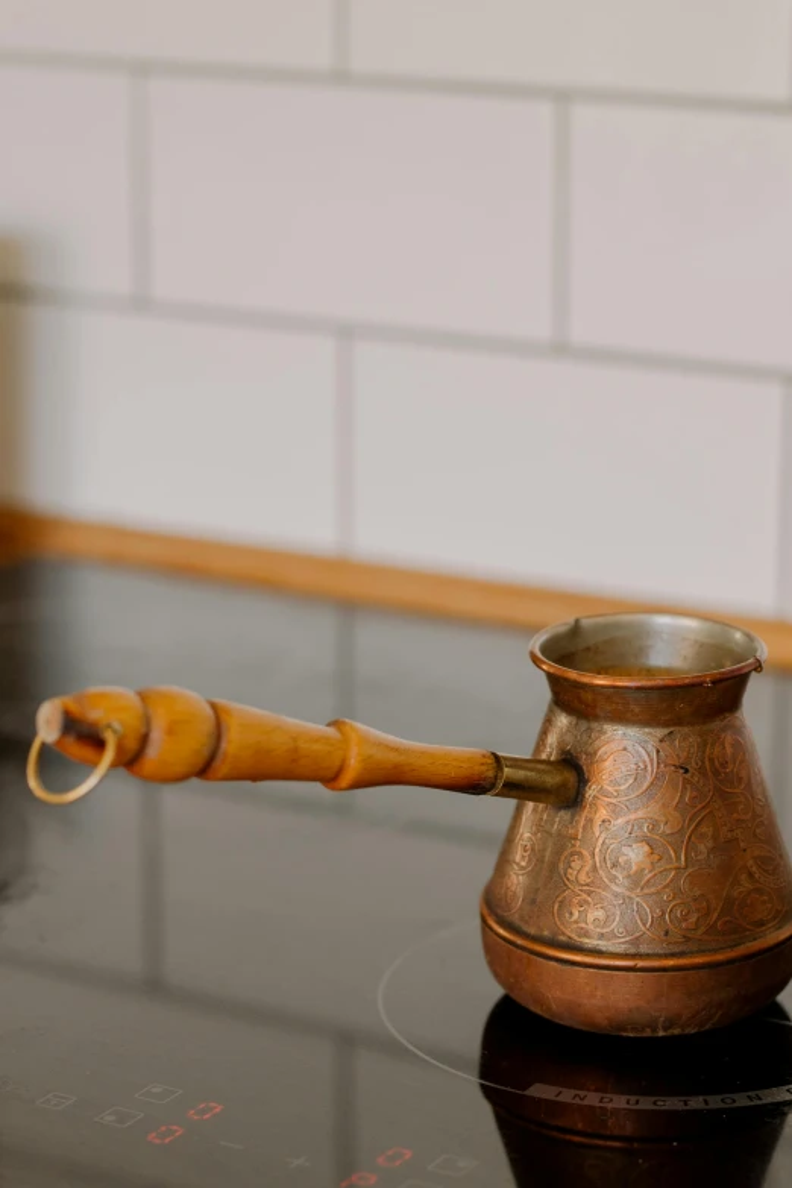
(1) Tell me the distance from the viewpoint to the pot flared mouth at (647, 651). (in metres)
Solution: Its depth is about 0.896 metres.
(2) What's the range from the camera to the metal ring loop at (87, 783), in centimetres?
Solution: The metal ring loop at (87, 783) sits about 75.7 centimetres away.
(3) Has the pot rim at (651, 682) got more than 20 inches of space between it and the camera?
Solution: Yes.
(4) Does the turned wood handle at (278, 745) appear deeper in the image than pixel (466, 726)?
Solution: No.
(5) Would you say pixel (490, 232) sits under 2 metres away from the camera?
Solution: Yes.
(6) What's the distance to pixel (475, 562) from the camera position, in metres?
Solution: About 1.325 metres.
